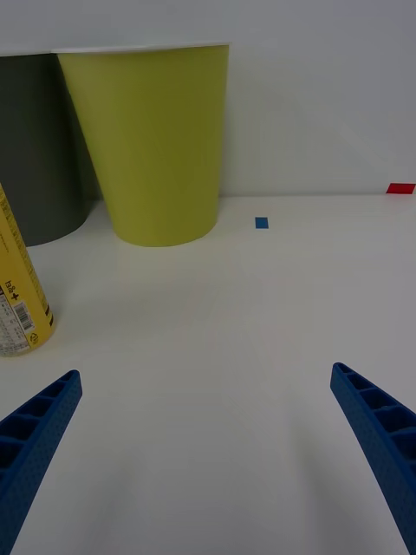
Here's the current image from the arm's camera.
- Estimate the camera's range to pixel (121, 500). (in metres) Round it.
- ~0.21 m
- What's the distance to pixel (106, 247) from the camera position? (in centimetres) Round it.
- ~47 cm
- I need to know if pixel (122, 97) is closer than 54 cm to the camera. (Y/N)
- Y
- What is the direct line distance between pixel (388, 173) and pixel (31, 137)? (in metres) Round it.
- ~0.55 m
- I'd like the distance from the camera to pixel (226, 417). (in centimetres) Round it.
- ~25 cm
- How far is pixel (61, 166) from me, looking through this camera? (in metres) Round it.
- ~0.46 m
